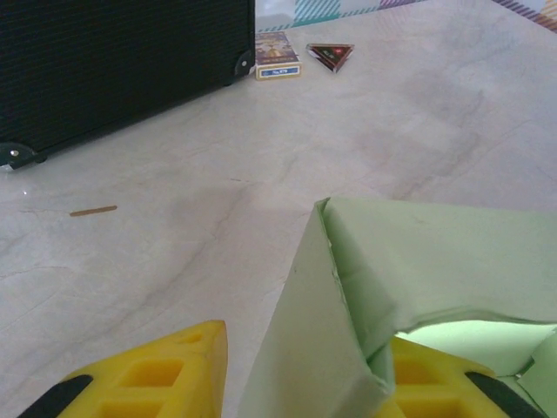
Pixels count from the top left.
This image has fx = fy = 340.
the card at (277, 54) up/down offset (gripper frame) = Up 0.060 m
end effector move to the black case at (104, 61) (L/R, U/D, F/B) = Left 0.150 m, up 0.059 m, forward 0.261 m
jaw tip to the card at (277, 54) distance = 0.422 m
